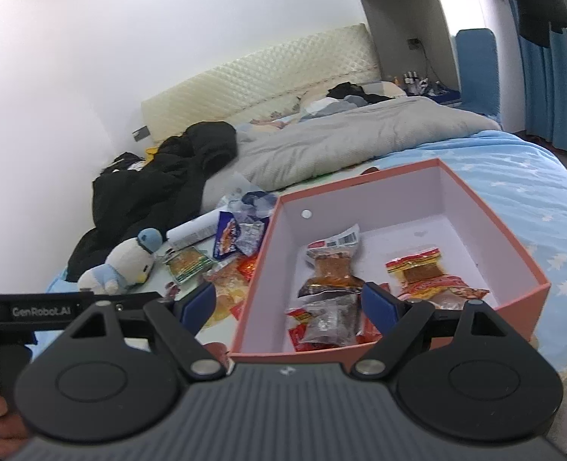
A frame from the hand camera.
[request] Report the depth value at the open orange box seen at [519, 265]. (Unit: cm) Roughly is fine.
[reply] 21
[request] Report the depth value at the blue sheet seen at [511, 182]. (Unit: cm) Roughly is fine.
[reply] 46
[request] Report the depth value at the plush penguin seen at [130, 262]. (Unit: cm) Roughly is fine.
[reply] 59
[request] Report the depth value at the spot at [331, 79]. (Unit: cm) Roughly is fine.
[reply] 174
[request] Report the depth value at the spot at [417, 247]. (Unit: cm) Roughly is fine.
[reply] 43
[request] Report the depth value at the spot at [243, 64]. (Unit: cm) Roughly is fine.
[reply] 170
